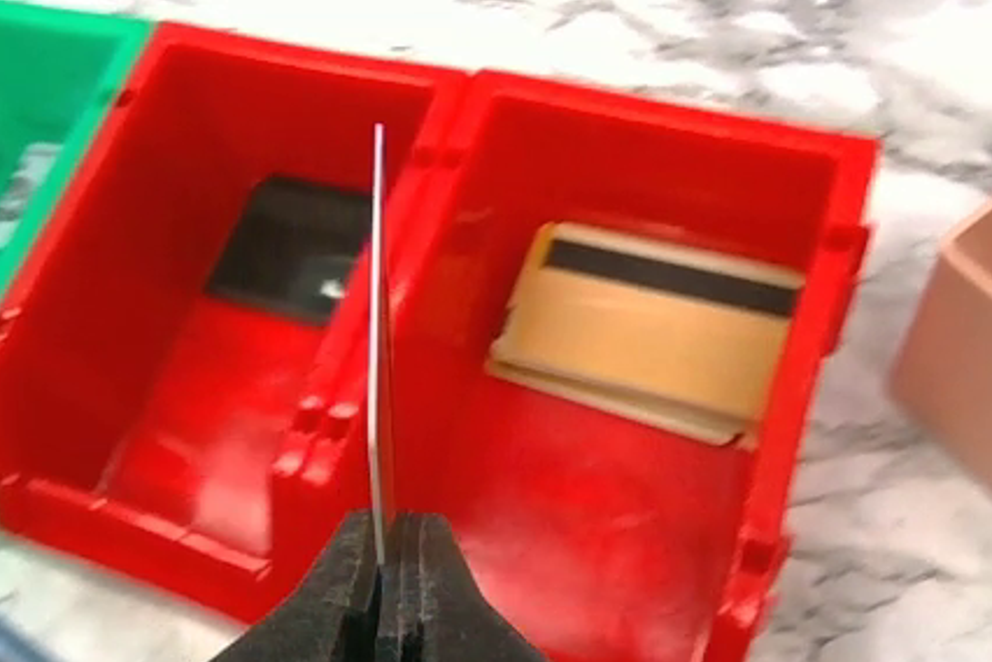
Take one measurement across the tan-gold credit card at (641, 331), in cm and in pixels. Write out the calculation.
Actual size ~ 6.1 cm
Edge pixels: (616, 414), (669, 245)
Apparent size = sqrt((669 - 616)**2 + (414 - 245)**2) = 177 px
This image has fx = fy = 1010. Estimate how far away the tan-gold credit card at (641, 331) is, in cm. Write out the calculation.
Depth = focal length * actual size / apparent size = 1010 * 6.1 / 177 = 34.8 cm
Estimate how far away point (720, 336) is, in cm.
32.8
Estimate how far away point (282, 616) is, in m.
0.102
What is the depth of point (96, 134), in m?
0.335
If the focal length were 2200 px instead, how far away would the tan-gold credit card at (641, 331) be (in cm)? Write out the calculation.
Depth = focal length * actual size / apparent size = 2200 * 6.1 / 177 = 75.8 cm
